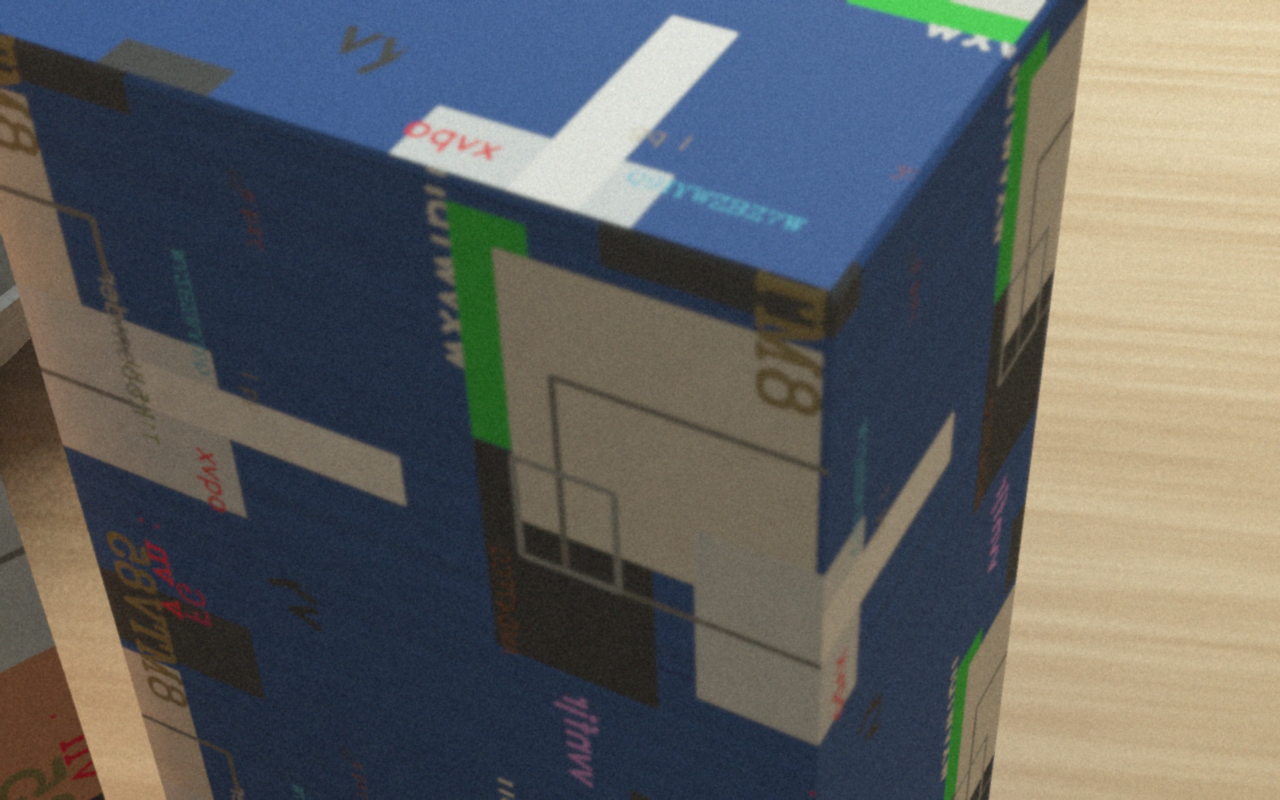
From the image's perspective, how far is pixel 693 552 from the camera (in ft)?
0.72

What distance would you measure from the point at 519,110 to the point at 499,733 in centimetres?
8.5

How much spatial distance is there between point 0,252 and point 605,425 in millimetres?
269

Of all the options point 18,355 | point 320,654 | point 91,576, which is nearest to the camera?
point 320,654

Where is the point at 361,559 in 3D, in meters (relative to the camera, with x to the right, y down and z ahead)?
(-0.033, 0.019, 0.252)

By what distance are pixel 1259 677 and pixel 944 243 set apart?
0.577 ft

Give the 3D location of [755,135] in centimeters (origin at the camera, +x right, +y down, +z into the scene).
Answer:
(1.1, -2.5, 20.7)

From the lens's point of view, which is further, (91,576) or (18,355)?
(18,355)

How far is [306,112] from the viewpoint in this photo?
0.21 m

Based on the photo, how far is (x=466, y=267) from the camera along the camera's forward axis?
0.21 metres

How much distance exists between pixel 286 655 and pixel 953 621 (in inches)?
3.33

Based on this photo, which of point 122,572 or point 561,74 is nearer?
point 561,74

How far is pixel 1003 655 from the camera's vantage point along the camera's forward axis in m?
0.31

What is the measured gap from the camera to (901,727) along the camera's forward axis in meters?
0.26

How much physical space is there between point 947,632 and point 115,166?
116 mm

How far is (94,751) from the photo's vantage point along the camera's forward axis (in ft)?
1.17

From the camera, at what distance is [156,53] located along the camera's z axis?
8.72 inches

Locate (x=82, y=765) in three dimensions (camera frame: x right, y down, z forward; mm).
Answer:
(-78, 51, 303)

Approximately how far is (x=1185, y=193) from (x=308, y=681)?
25.7 cm

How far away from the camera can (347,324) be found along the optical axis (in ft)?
0.74

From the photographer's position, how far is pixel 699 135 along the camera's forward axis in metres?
0.21

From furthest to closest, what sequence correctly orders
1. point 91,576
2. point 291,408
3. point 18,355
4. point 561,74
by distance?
point 18,355 → point 91,576 → point 291,408 → point 561,74
